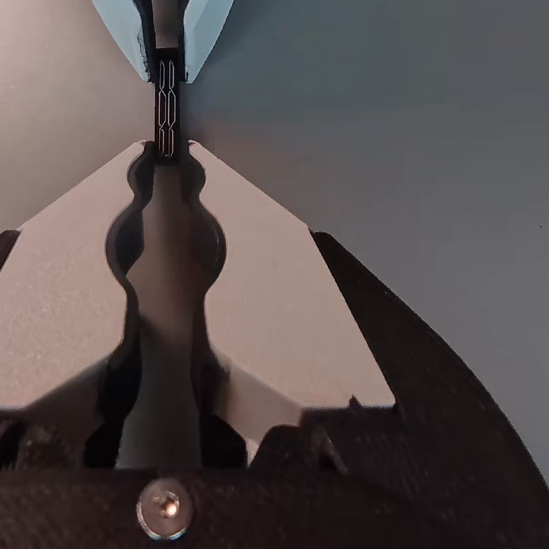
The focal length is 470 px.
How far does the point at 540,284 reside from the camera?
0.516 feet

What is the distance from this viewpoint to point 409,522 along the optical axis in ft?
0.195

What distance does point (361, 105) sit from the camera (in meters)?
0.155

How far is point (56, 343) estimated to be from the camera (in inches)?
2.75

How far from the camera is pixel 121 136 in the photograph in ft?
0.481

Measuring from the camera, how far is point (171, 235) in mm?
147

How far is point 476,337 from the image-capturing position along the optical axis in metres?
0.155

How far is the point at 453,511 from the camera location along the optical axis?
0.066 m

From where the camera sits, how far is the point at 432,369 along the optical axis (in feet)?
0.264
